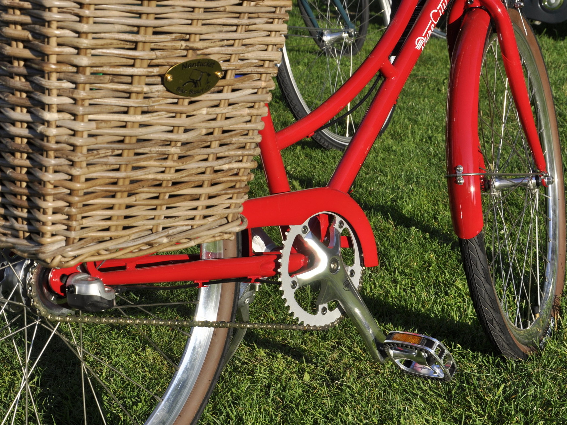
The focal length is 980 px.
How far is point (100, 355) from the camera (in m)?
1.924
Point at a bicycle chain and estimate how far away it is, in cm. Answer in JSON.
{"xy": [162, 322], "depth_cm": 150.0}
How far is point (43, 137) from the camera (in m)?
1.235
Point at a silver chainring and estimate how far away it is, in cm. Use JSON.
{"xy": [318, 266], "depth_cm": 162.7}
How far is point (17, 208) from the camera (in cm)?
128.4
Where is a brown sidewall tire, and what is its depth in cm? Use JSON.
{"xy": [477, 242], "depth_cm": 172.4}
